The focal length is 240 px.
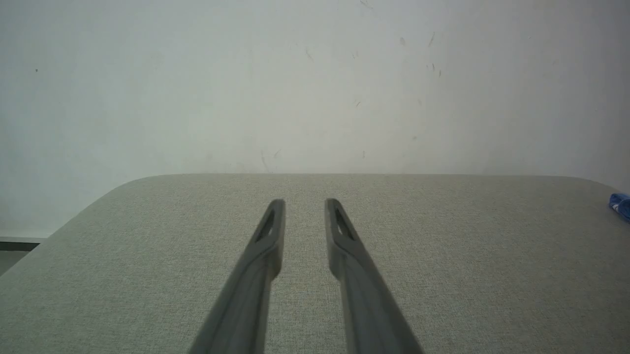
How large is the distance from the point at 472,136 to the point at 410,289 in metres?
0.543

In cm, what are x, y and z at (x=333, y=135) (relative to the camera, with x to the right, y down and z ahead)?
(4.9, -13.7, 62.2)

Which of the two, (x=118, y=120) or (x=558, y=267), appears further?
(x=118, y=120)

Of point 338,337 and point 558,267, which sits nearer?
point 338,337

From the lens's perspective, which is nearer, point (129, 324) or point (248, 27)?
point (129, 324)

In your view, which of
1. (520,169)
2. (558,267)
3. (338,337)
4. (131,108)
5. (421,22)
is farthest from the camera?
(520,169)

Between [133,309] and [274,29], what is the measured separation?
543 mm

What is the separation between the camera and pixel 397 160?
2.147 ft

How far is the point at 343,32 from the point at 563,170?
29.00 inches

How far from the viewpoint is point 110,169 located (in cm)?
67.1

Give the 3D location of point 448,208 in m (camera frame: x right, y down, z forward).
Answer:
(0.211, 0.032, 0.378)

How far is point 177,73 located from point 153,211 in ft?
1.158

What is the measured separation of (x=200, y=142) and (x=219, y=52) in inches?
9.06

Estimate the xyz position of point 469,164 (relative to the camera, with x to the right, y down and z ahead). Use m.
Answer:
(0.428, -0.066, 0.659)

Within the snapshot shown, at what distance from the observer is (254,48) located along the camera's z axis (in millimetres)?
523

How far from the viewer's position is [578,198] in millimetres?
417

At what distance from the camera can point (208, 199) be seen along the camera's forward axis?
40.4 centimetres

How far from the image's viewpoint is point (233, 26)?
50.2 cm

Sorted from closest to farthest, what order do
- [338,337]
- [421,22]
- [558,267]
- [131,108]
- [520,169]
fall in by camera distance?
[338,337] < [558,267] < [421,22] < [131,108] < [520,169]

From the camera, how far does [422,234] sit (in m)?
0.318

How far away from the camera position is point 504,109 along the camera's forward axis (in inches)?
23.00

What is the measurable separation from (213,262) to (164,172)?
0.524 meters

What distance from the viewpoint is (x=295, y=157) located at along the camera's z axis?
65.2 centimetres
